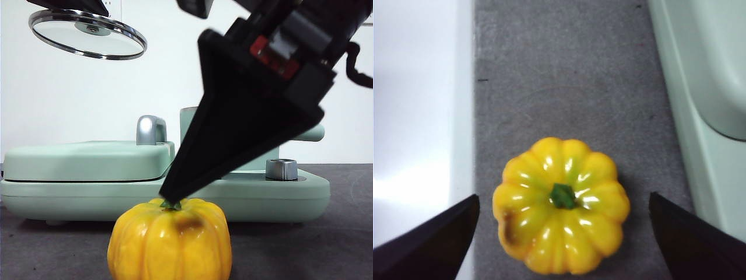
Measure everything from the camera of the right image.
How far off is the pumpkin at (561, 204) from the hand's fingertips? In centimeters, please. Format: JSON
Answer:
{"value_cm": 0.3}
